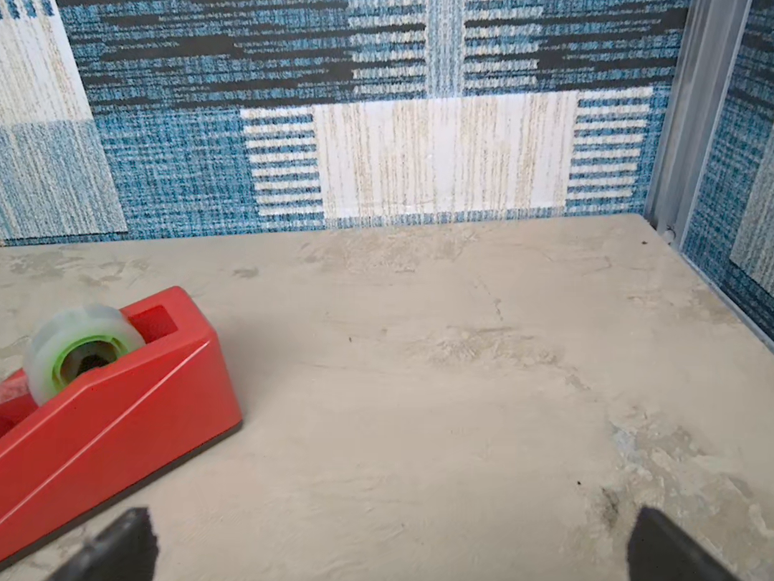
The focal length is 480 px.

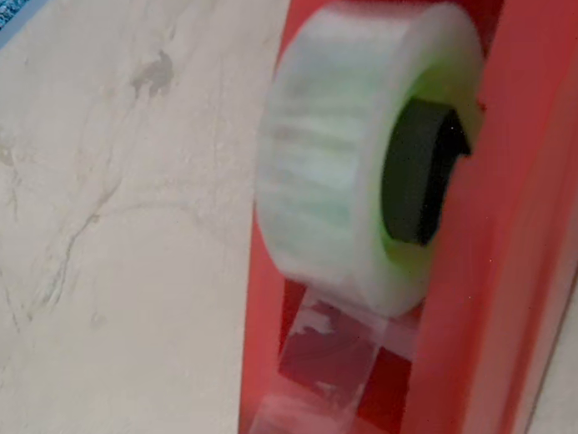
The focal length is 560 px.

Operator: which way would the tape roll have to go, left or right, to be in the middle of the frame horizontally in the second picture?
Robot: Left
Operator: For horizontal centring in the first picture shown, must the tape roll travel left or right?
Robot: Right
